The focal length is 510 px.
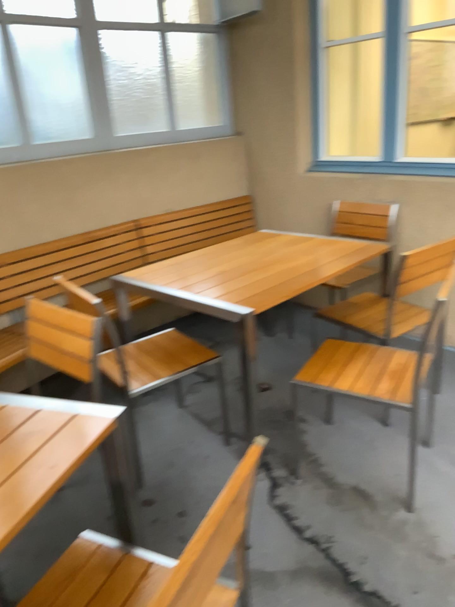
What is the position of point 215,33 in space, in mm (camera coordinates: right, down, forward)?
(-81, -1976, 3809)

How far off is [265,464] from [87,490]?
2.48 feet

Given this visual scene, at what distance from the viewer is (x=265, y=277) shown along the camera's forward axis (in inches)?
90.7

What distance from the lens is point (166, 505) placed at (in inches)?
79.0

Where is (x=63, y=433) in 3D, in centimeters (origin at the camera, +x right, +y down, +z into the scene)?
(-40, 33, 124)

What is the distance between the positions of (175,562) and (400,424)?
1.69m

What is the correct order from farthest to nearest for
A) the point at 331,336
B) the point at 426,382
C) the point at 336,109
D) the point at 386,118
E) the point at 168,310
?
the point at 336,109, the point at 168,310, the point at 386,118, the point at 426,382, the point at 331,336

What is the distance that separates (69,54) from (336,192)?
6.26ft

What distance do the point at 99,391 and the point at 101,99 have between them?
203 centimetres

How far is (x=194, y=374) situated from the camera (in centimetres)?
306

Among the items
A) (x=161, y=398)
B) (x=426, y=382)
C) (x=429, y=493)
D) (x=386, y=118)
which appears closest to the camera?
(x=429, y=493)

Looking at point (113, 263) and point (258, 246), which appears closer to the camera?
point (258, 246)

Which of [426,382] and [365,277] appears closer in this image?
[426,382]

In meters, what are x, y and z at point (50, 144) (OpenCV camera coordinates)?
(-1.08, -0.93, 3.10)

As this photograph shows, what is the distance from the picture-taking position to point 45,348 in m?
1.78

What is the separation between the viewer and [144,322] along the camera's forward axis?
3.62 m

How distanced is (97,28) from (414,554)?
10.9 feet

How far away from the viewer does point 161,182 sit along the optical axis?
3637mm

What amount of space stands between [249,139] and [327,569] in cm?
306

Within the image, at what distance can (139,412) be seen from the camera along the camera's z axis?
2645 mm

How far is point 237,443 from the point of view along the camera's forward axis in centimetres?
239

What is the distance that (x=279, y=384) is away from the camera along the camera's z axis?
9.37ft
